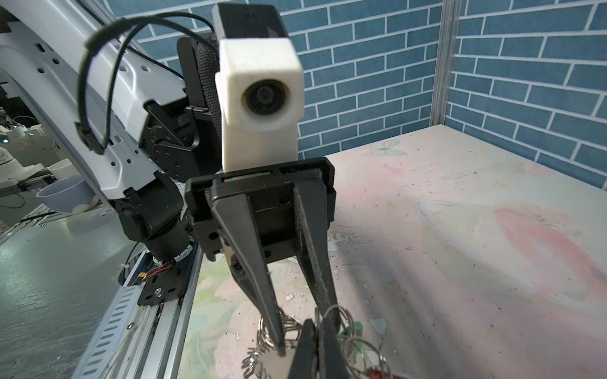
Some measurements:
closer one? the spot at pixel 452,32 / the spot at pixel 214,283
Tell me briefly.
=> Going with the spot at pixel 214,283.
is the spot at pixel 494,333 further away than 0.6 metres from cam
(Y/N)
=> N
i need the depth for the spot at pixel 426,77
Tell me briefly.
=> Somewhere near 0.70 metres.
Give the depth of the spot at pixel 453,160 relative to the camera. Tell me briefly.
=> I'd say 0.54 metres.
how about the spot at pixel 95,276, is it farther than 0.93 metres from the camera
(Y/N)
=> N
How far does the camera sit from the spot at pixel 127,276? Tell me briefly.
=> 0.43 metres, roughly.
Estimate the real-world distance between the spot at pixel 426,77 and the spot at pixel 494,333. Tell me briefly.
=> 0.68 metres
